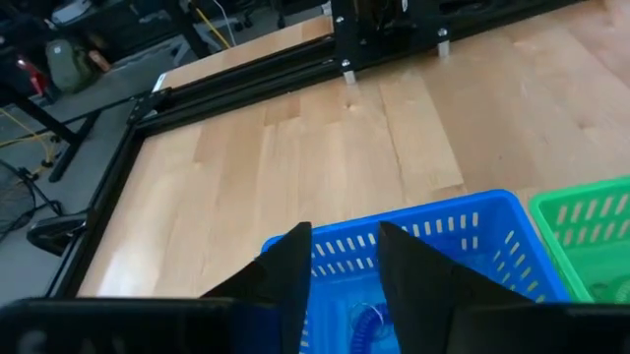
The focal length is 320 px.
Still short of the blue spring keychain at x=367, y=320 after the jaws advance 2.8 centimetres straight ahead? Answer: yes
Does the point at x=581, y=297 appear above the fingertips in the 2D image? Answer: No.
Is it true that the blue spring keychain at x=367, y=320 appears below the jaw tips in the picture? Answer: Yes.
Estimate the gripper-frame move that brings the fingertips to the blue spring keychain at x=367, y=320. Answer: Using the gripper's own axes, the move from the fingertips to the blue spring keychain at x=367, y=320 is 2 centimetres right, 10 centimetres down and 7 centimetres forward.
